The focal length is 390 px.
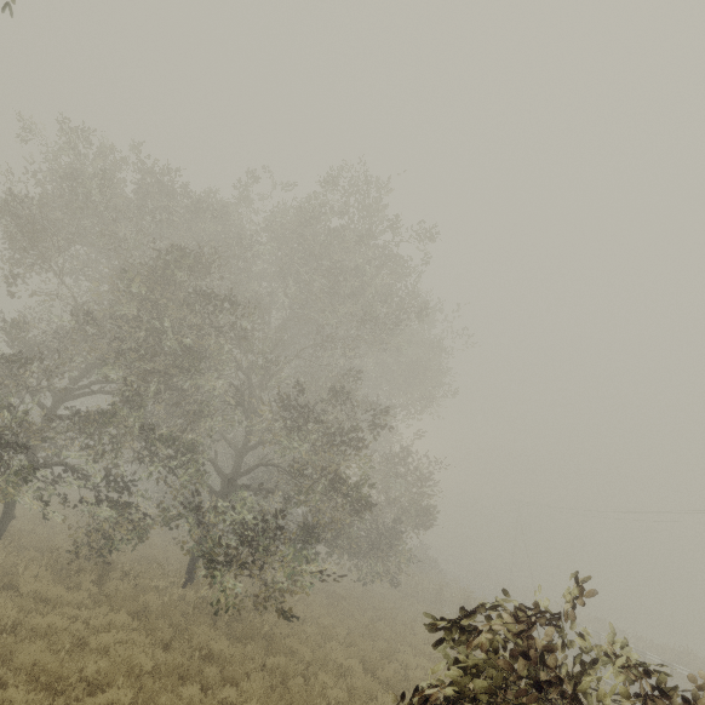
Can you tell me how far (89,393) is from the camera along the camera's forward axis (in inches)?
532

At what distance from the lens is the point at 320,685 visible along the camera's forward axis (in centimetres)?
831

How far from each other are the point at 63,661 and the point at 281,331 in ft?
38.4

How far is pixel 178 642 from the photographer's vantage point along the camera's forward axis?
29.8 ft

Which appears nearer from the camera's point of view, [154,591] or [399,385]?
[154,591]

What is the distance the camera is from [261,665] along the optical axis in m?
9.16

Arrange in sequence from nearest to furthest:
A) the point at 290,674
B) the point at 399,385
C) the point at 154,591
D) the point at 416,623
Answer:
1. the point at 290,674
2. the point at 154,591
3. the point at 416,623
4. the point at 399,385

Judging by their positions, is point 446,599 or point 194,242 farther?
point 446,599

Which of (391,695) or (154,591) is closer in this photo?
(391,695)

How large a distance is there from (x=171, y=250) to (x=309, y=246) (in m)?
6.59

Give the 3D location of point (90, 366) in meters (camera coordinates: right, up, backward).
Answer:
(-9.42, -0.49, -14.02)

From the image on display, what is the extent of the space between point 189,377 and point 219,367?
1293 mm

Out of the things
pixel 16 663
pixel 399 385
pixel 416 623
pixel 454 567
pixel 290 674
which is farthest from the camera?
pixel 454 567

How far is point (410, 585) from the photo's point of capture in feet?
83.4

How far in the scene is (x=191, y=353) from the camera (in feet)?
37.4

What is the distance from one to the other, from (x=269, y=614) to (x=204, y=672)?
453 centimetres

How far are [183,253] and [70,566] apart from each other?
10210mm

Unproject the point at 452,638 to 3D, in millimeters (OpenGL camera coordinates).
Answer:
(1230, -3514, -4677)

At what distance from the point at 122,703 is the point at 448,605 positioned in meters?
25.2

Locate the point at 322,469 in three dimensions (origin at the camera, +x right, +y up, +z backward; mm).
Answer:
(-921, -3639, -12046)

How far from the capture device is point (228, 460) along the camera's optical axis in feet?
80.8
